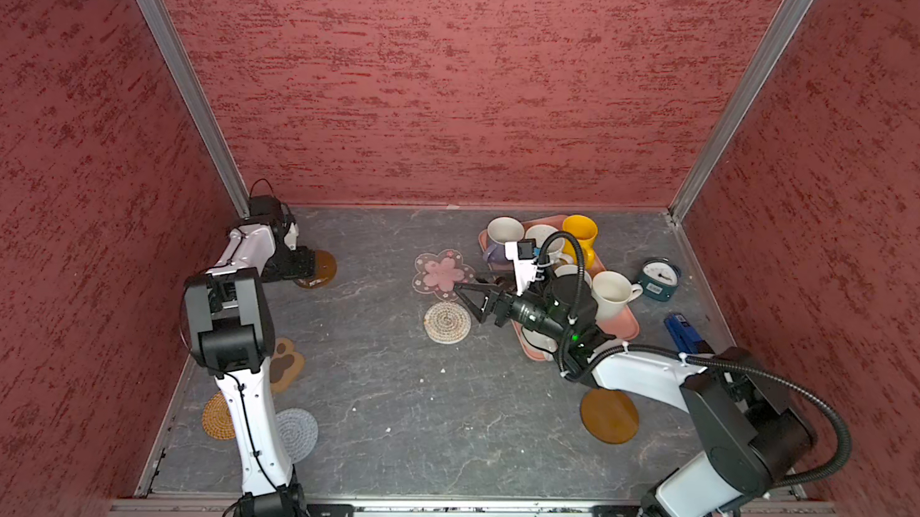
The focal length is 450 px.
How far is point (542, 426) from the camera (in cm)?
87.1
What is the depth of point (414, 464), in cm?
82.7
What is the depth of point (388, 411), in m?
0.892
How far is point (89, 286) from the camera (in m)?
0.723
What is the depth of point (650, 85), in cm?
98.2
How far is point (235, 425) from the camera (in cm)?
62.9
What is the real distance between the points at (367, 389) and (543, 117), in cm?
71.5
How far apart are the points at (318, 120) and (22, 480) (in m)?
0.809
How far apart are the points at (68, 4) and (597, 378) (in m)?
0.970
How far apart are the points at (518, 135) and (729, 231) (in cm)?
54.3
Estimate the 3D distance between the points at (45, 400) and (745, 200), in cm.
133.6
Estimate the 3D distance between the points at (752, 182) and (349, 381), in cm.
96.4
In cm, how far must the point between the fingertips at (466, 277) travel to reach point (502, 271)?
7.0
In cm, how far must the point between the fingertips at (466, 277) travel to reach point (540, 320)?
15.3
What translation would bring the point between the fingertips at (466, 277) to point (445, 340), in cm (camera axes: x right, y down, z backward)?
-3.6, 14.6, -16.5
